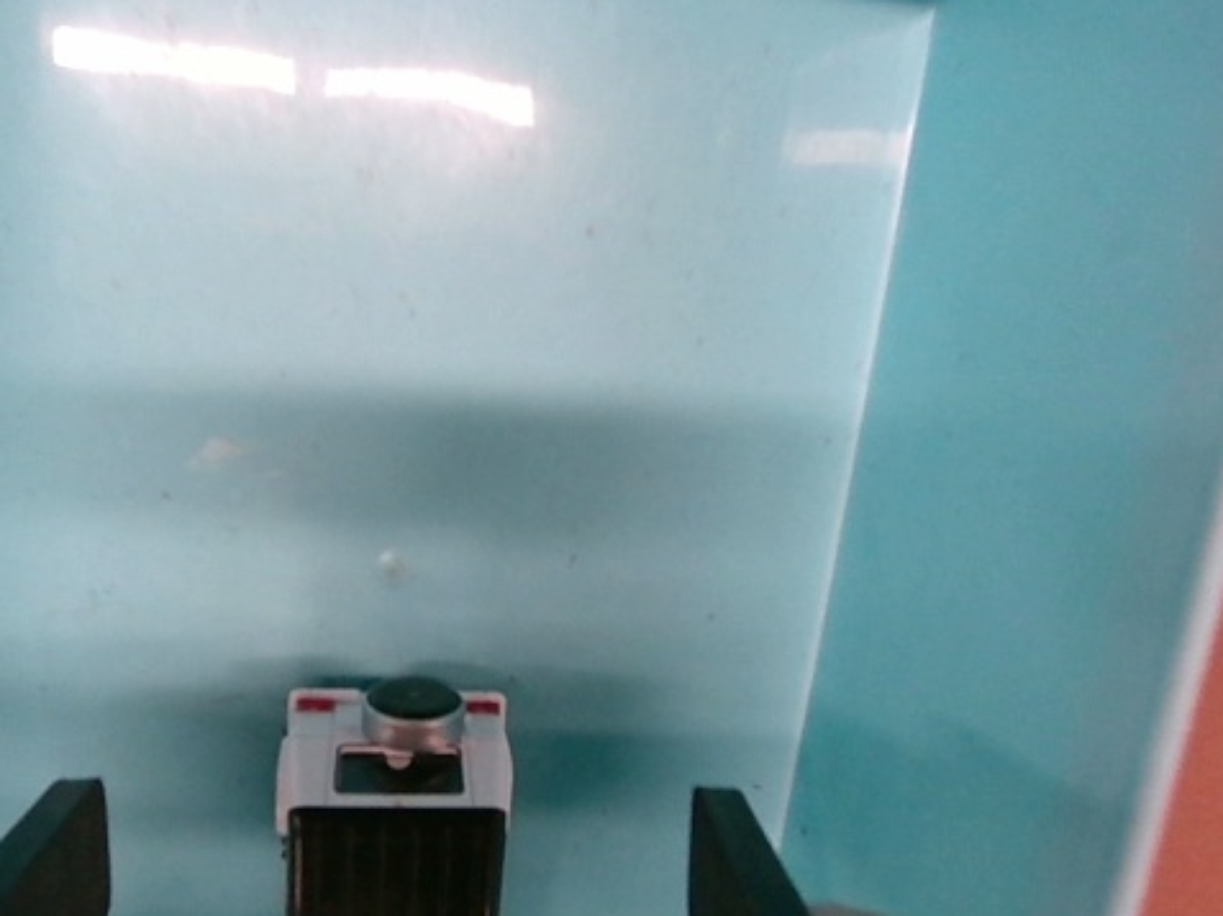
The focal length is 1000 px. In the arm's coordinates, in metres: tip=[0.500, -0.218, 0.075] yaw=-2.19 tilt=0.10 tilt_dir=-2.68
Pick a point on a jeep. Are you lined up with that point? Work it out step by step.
Jeep: pixel (393, 855)
Where the gripper would land: (401, 706)
Offset right in the picture ≈ -0.003 m
Offset up in the picture ≈ -0.022 m
Picture right, in the arm's axes = (cos(yaw), sin(yaw)) = (cos(-2.19), sin(-2.19)) = (-0.580, -0.814)
Picture up, in the arm's axes = (-sin(yaw), cos(yaw)) = (0.814, -0.580)
Move = offset right × picture right + offset up × picture up = -0.003 × (-0.580, -0.814) + (-0.022) × (0.814, -0.580) = (-0.016, 0.015) m
Target = tip + move = (0.500, -0.218) + (-0.016, 0.015) = (0.484, -0.203) m
Length of the move = √((-0.016)² + 0.015²) = 0.022 m
Lined up (within 0.02 m)? 0.022 ≥ 0.02, so no
